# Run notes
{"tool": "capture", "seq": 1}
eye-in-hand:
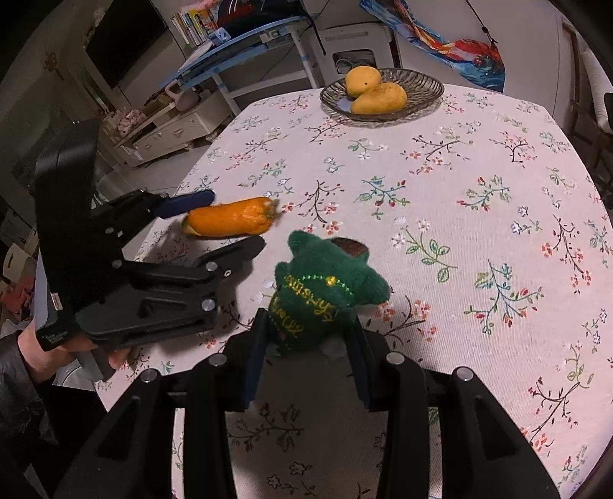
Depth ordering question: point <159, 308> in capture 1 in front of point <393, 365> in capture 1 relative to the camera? nope
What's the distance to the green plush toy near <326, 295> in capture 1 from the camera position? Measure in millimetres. 101 millimetres
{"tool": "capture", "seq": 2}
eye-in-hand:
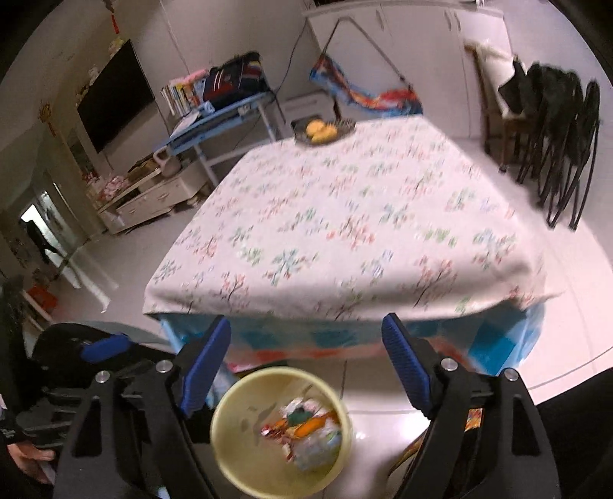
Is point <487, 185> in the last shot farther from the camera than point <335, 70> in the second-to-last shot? nope
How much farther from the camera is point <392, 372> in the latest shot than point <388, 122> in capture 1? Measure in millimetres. 279 millimetres
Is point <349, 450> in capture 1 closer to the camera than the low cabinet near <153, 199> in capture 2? yep
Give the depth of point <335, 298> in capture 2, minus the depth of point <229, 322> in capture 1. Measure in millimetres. 64 millimetres
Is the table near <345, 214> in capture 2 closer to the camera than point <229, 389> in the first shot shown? nope
